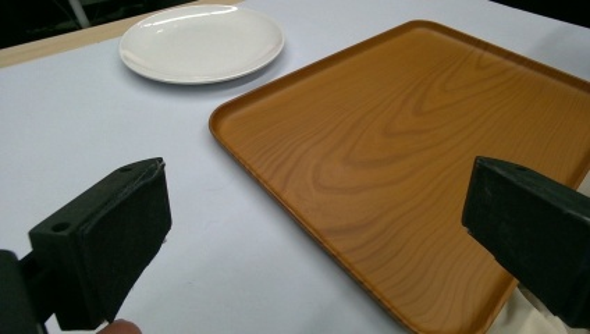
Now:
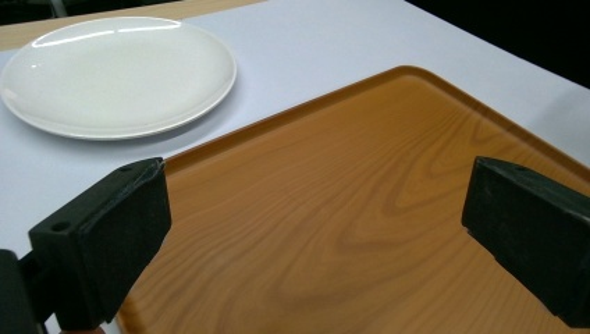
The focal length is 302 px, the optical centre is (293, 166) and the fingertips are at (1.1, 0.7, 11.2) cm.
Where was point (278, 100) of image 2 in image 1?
[318, 53]
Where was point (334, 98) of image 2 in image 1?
[361, 46]
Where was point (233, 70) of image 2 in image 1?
[281, 37]
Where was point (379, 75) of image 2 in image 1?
[394, 29]
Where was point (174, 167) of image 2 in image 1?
[245, 102]
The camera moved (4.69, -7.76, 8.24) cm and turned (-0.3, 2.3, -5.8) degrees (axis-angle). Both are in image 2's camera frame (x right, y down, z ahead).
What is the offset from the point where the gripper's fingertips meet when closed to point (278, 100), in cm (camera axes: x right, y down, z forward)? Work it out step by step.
Match in image 1: (318, 53)
Lens distortion: small
Without the rotation = (318, 53) rotated by (0.3, -2.3, 5.8) degrees = (317, 54)
Disparity in y = 54 - 100 = -46 px
Pixels from centre = 54 - 166 = -112 px
Depth = (focal length * move down - pixels from centre * move ahead) / disparity = (302 * (-7.76) - (-112) * 8.24) / (-46) = (-2343.52 - (-922.88)) / (-46) = -1420.64 / (-46) = 30.9 cm
Right of the camera = (x - centre x) * depth / focal length = (278 - 293) * 30.9 / 302 = -1.5 cm
Down from the camera = (y - centre y) * depth / focal length = (100 - 166) * 30.9 / 302 = -6.8 cm
From the fingertips = (right, down, depth) - fingertips = (-1.5, -6.8, 30.9) - (1.1, 0.7, 11.2) = (-2.6, -7.5, 19.7) cm
Would the fingertips close on that exact spot? no
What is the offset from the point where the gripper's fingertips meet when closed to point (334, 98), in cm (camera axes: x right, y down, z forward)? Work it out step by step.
Match in image 1: (361, 46)
Lens distortion: small
Without the rotation = (361, 46) rotated by (0.3, -2.3, 5.8) degrees = (360, 52)
Disparity in y = 52 - 98 = -46 px
Pixels from centre = 52 - 166 = -114 px
Depth = (focal length * move down - pixels from centre * move ahead) / disparity = (302 * (-7.76) - (-114) * 8.24) / (-46) = (-2343.52 - (-939.36)) / (-46) = -1404.16 / (-46) = 30.5 cm
Right of the camera = (x - centre x) * depth / focal length = (334 - 293) * 30.5 / 302 = 4.1 cm
Down from the camera = (y - centre y) * depth / focal length = (98 - 166) * 30.5 / 302 = -6.9 cm
From the fingertips = (right, down, depth) - fingertips = (4.1, -6.9, 30.5) - (1.1, 0.7, 11.2) = (3.0, -7.6, 19.3) cm
Would the fingertips close on that exact spot? no
